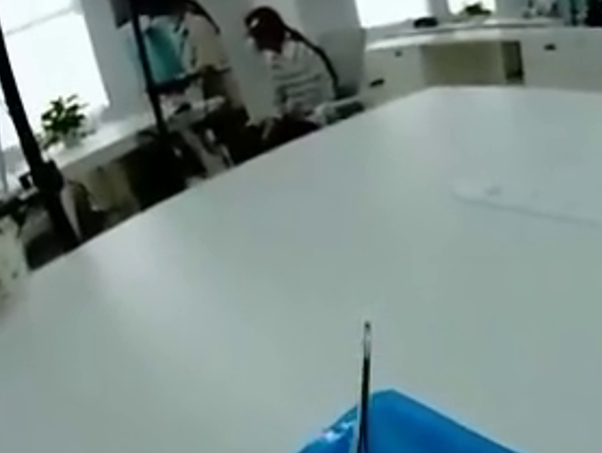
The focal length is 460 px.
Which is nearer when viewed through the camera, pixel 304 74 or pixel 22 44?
pixel 304 74

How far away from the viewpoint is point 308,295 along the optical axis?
36.6cm

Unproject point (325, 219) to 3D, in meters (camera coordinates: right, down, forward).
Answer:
(0.027, -0.007, 0.495)

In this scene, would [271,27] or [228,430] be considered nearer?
[228,430]

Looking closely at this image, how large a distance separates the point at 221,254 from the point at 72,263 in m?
0.27

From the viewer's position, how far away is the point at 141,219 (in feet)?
2.25

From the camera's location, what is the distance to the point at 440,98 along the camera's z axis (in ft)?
3.15

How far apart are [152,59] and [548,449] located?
6.255 feet

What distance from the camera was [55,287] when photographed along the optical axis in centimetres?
53.9

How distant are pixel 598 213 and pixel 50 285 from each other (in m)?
0.65

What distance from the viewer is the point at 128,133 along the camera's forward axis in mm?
2116

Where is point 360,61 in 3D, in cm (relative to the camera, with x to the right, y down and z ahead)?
(28.1, -82.6, 216.9)

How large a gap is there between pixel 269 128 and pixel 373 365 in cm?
205.7

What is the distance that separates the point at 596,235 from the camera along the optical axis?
1.079ft

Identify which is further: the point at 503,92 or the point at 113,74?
the point at 113,74

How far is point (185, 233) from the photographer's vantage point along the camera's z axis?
0.57 metres

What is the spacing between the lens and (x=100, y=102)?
401.3 cm
